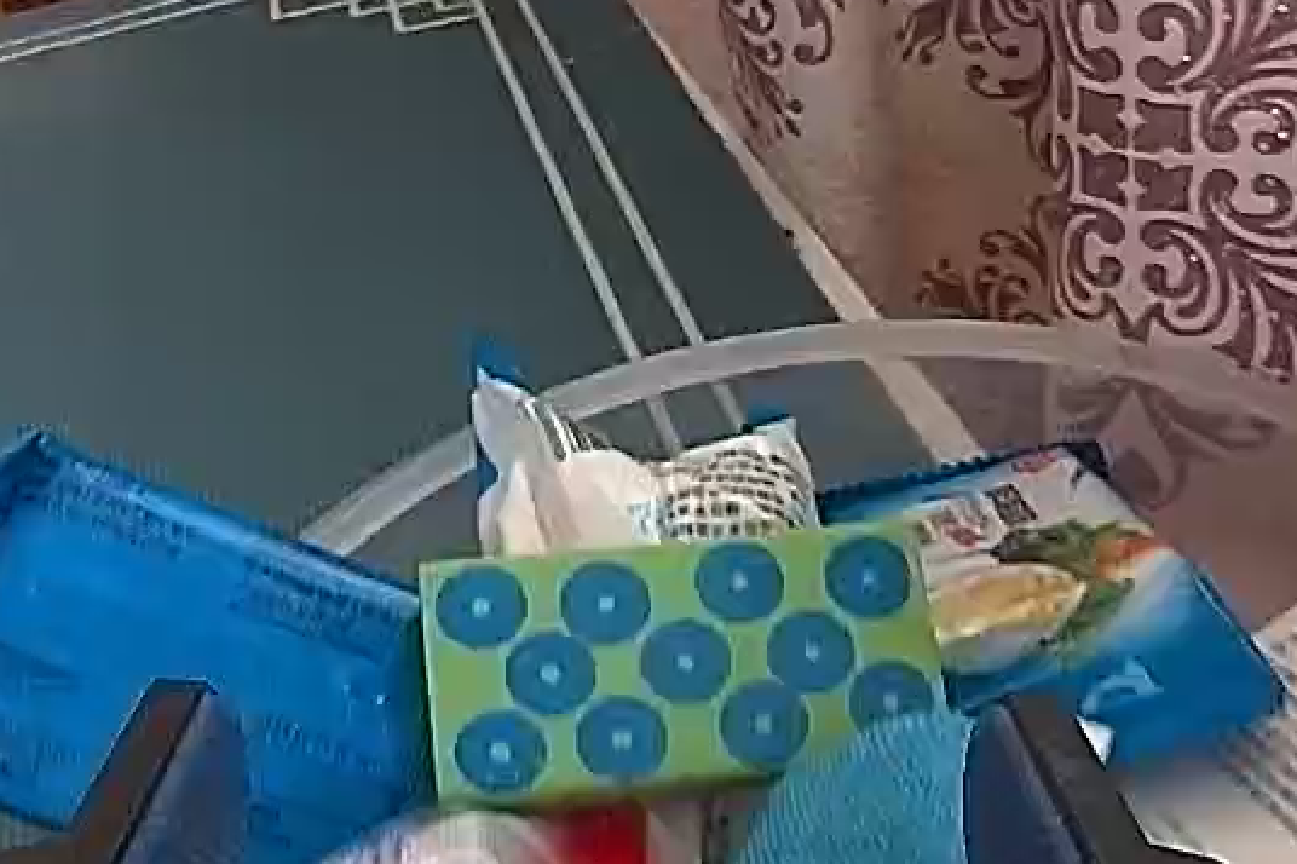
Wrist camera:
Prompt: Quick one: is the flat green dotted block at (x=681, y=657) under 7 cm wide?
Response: Yes.

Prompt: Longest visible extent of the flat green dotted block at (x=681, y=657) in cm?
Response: Approximately 5.9 cm.

